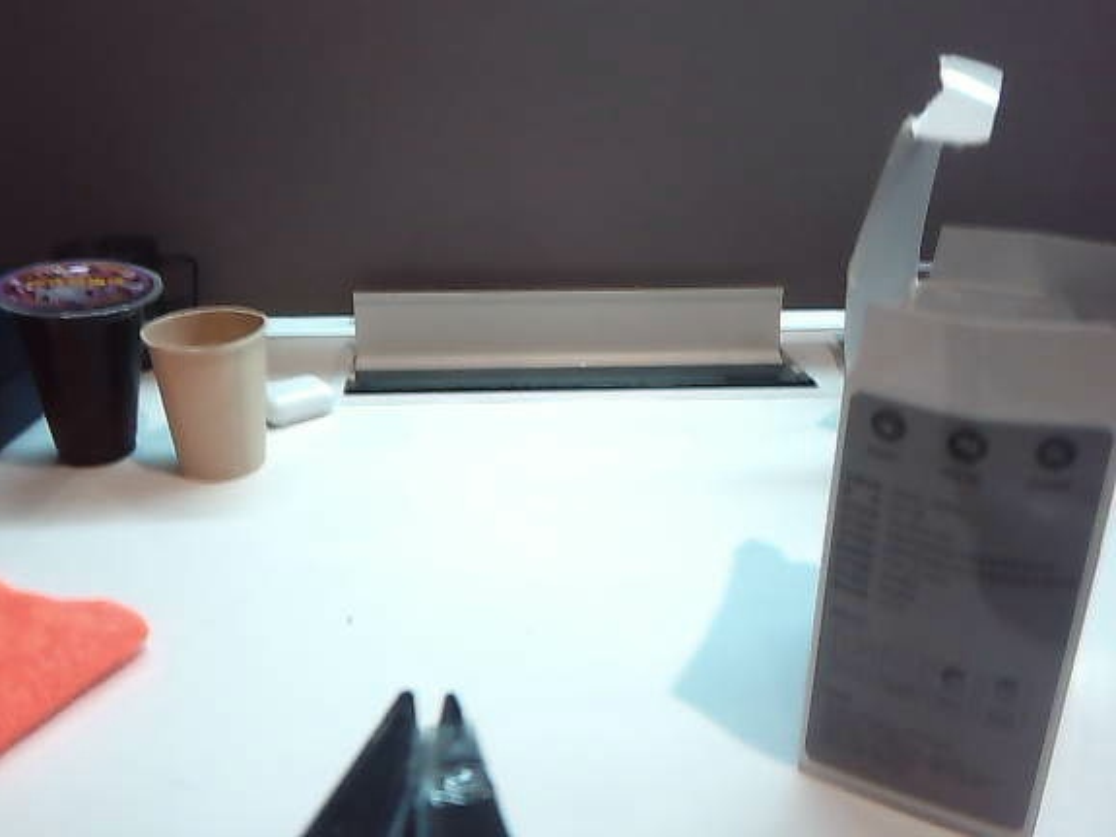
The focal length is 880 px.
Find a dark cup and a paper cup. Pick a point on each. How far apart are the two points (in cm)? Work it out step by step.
Dark cup: at (74, 307), depth ~ 51.7 cm
Paper cup: at (208, 352), depth ~ 51.1 cm
Difference across the image ~ 8.4 cm
Depth difference = 51.7 - 51.1 = 0.6 cm
Straight-line distance = sqrt(difference across the image**2 + depth difference**2) = sqrt(8.4**2 + 0.6**2) = 8.4 cm
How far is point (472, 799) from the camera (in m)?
0.079
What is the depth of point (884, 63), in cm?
72.4
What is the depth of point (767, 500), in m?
0.534
